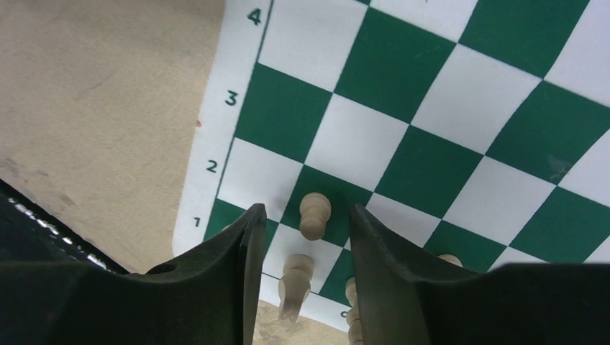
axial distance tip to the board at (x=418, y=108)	2.7cm.
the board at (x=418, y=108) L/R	Right.
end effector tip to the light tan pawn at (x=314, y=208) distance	0.5cm.
